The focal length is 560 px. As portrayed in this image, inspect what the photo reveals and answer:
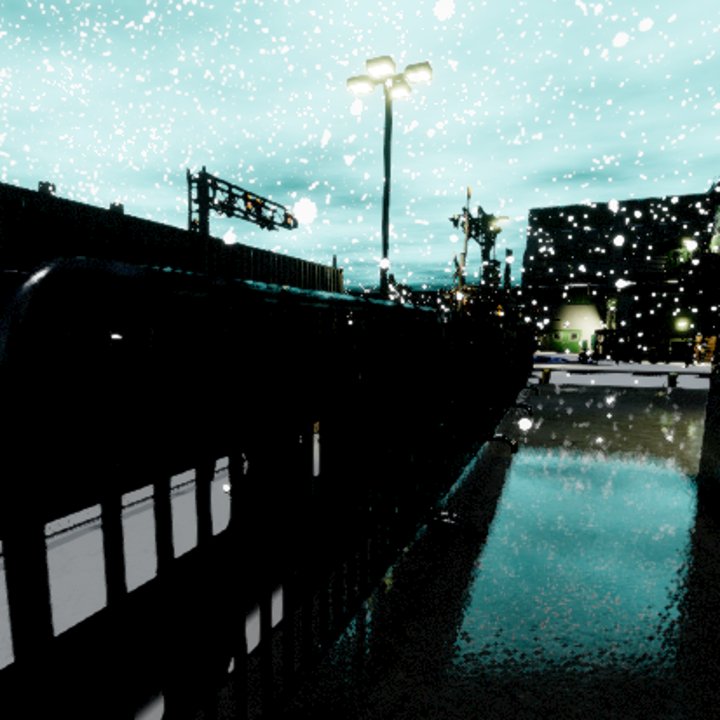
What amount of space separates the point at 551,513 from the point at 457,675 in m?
1.58

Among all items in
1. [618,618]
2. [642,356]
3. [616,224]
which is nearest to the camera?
[618,618]

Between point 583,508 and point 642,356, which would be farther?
point 642,356

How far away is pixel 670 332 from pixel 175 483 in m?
46.4

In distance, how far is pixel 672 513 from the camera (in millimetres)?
2917

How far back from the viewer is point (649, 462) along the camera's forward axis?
4046mm

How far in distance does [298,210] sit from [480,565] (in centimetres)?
147

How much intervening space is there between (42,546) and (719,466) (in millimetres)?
3492

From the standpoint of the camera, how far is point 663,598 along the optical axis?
76.9 inches

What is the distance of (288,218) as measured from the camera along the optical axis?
99.0ft

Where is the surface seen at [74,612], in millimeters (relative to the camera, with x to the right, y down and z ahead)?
(-2545, 2242, 4448)

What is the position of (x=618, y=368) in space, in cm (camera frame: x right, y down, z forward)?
(1533, 80, 3631)

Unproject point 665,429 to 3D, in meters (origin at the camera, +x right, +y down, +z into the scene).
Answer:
(2.73, 0.67, 5.43)

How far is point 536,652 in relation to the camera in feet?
5.13

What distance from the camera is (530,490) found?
3249mm

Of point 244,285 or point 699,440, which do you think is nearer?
point 244,285

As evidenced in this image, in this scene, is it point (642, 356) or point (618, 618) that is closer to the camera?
point (618, 618)

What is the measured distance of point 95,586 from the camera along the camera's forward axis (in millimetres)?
4985

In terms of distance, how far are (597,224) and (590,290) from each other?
6.79 metres

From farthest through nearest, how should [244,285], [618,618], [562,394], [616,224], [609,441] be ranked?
[616,224]
[562,394]
[609,441]
[618,618]
[244,285]

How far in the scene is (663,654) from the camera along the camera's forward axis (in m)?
1.60

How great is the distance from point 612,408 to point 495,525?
15.6ft

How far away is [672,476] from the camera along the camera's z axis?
3.67 m
